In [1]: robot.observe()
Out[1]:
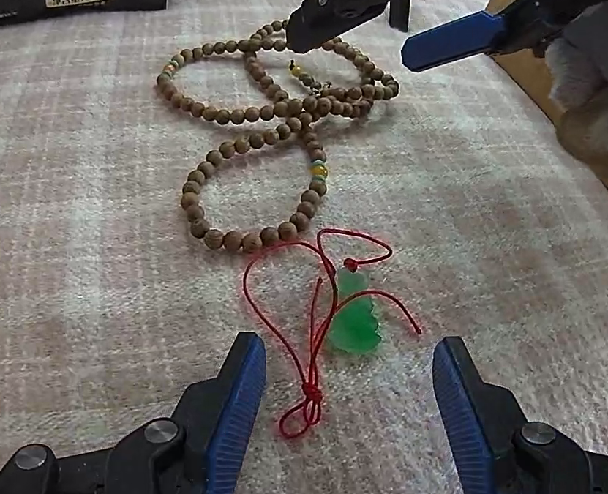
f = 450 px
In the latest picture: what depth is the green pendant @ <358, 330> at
5.6 inches

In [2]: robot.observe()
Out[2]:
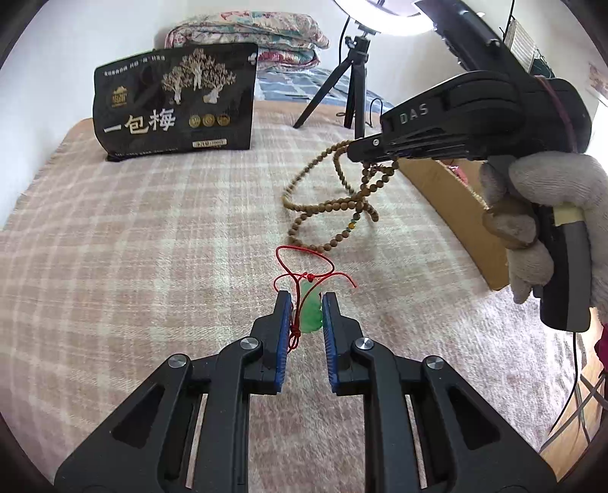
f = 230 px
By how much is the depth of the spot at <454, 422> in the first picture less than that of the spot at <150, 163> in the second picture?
6.0 inches

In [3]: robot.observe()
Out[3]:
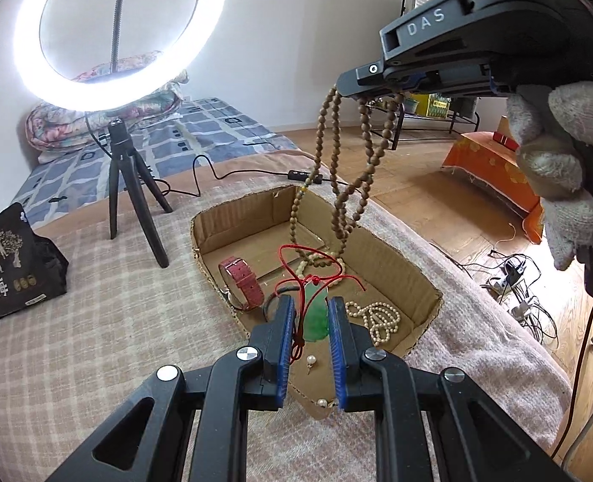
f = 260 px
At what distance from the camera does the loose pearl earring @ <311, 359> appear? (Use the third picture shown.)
8.9 inches

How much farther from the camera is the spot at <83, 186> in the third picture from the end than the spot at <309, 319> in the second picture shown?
1.8 inches

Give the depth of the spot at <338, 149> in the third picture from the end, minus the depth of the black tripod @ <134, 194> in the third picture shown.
-3.6 inches

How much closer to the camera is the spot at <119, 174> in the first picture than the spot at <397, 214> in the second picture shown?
3.6 inches

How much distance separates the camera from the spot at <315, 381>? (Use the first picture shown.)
5.0 inches

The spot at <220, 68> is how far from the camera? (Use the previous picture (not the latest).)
8.5 inches

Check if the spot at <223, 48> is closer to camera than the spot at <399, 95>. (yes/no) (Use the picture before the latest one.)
yes

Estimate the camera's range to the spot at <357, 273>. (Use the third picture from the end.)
6.1 inches

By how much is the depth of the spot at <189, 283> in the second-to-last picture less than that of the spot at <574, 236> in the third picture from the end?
1.3 inches

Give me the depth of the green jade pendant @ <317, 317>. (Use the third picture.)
4.6 inches

